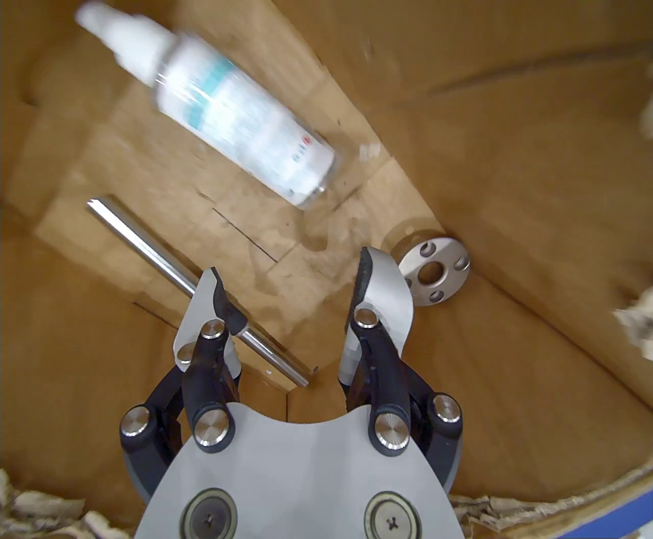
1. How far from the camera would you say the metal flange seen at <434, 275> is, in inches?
7.9 inches
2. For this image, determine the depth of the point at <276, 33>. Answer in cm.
13.2 centimeters
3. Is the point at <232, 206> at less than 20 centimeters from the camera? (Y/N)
Y
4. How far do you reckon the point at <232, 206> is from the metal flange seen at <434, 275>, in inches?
6.6 inches
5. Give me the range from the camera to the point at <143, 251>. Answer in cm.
17.5 centimeters
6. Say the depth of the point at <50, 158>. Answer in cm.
14.9 centimeters
